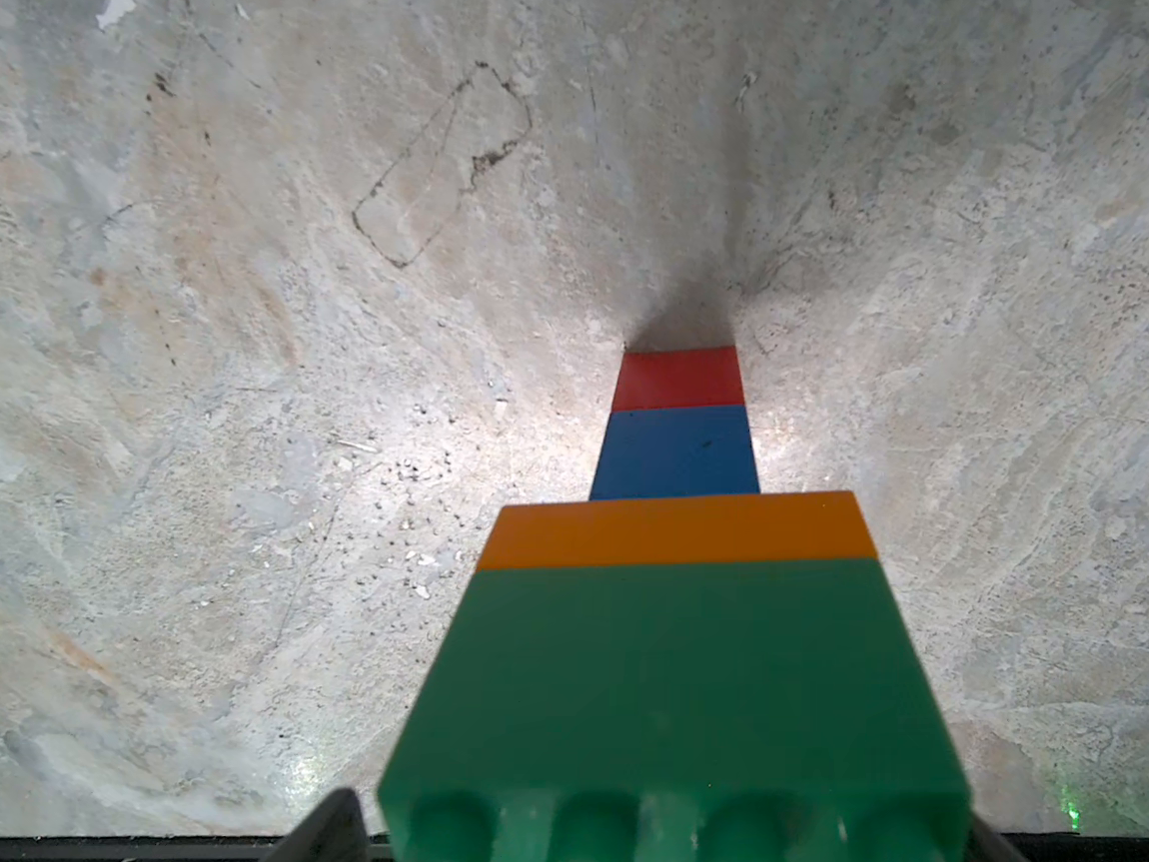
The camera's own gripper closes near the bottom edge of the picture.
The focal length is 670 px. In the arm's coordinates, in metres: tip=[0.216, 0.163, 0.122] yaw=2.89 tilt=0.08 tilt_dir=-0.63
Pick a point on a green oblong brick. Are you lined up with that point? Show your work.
Green oblong brick: pixel (671, 684)
Going straight down, the gripper lands at: (631, 829)
Error right in the image ≈ 0.005 m
Error up in the image ≈ 0.027 m
Image right, in the arm's axes = (cos(yaw), sin(yaw)) = (cos(2.89), sin(2.89)) = (-0.969, 0.249)
Image up, in the arm's axes = (-sin(yaw), cos(yaw)) = (-0.249, -0.969)
Move = error right × image right + error up × image up = 0.005 × (-0.969, 0.249) + 0.027 × (-0.249, -0.969) = (-0.012, -0.025) m
Goal = tip + move = (0.216, 0.163) + (-0.012, -0.025) = (0.204, 0.138) m
Length of the move = √((-0.012)² + (-0.025)²) = 0.028 m
Lined up (within 0.02 m)? 0.028 ≥ 0.02, so no
